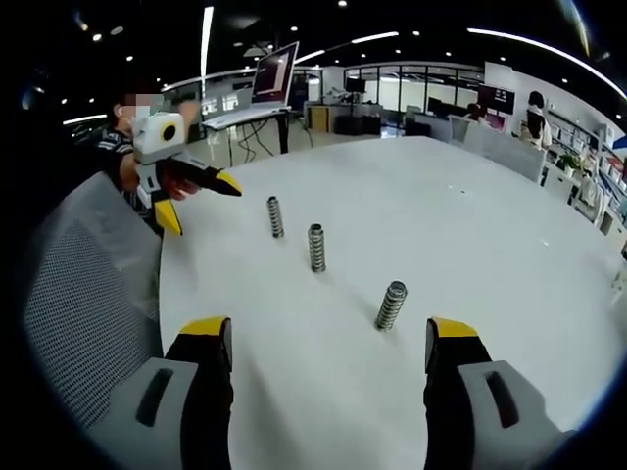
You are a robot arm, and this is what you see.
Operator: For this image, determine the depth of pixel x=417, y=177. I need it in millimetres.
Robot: roughly 463 millimetres
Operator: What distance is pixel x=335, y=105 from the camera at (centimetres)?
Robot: roughly 434.1 centimetres
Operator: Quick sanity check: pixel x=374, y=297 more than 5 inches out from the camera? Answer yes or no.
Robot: yes
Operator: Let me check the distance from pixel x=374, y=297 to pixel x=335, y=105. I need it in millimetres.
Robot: roughly 5207 millimetres
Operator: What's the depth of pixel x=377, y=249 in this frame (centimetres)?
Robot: roughly 25.6 centimetres
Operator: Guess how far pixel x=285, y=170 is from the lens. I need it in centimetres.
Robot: roughly 51.0 centimetres
